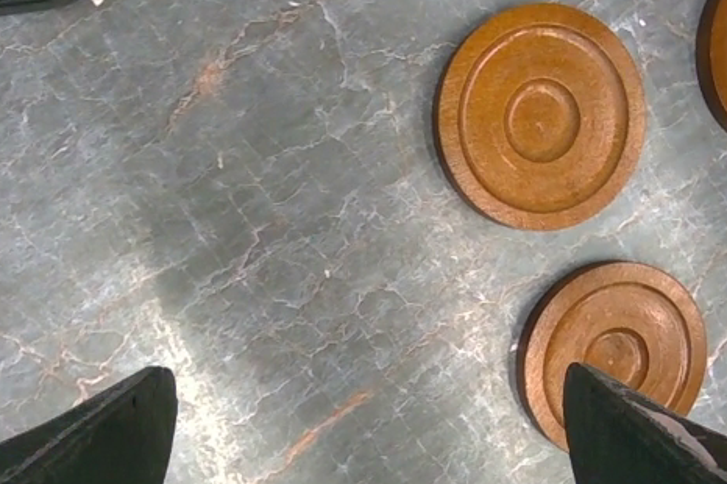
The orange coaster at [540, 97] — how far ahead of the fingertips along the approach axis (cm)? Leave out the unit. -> 20.5
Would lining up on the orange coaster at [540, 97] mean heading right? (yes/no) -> Yes
